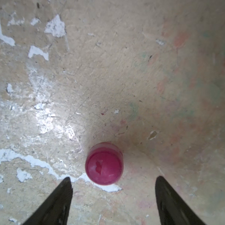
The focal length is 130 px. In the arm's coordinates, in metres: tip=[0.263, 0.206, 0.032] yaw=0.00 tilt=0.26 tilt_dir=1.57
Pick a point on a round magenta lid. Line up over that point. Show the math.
Round magenta lid: at (104, 164)
Going straight down, the gripper lands at: (113, 174)
Gap right in the image: about -0.008 m
Gap up in the image: about 0.008 m
Image right, in the arm's axes = (cos(yaw), sin(yaw)) = (cos(0.00), sin(0.00)) = (1.000, 0.000)
Image up, in the arm's axes = (-sin(yaw), cos(yaw)) = (0.000, 1.000)
Move = gap right * image right + gap up * image up = -0.008 * (1.000, 0.000) + 0.008 * (0.000, 1.000) = (-0.008, 0.008) m
Target = tip + move = (0.263, 0.206) + (-0.008, 0.008) = (0.255, 0.214) m
Distance to move = sqrt((-0.008)^2 + 0.008^2) = 0.011 m
Lined up before the move (within 0.02 m)? 0.011 < 0.02, so yes
